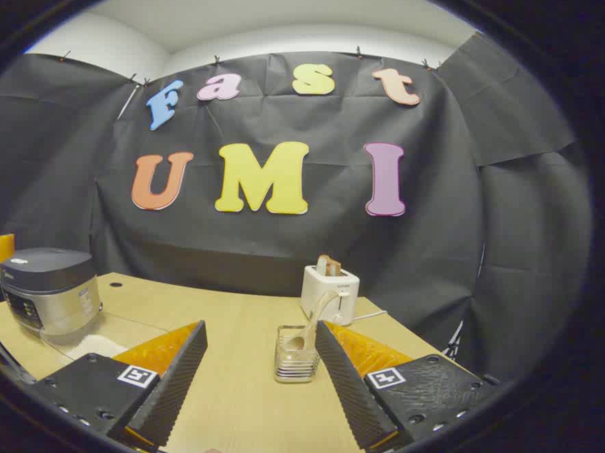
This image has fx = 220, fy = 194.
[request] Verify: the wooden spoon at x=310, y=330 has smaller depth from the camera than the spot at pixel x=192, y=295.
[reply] yes
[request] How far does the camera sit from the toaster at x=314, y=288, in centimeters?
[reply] approximately 59.6 centimeters
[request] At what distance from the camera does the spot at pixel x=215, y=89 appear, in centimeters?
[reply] approximately 88.3 centimeters
